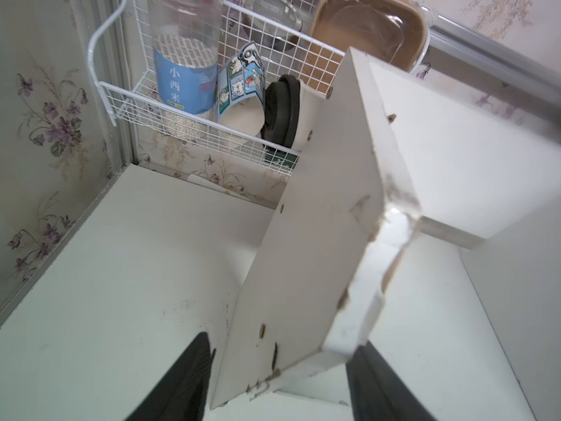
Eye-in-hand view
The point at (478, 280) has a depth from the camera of 21 centimeters.
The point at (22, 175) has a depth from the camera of 32 centimeters.
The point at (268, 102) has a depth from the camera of 28 centimeters.
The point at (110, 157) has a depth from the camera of 48 centimeters.
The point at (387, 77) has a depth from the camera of 13 centimeters.
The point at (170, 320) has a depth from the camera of 35 centimeters.
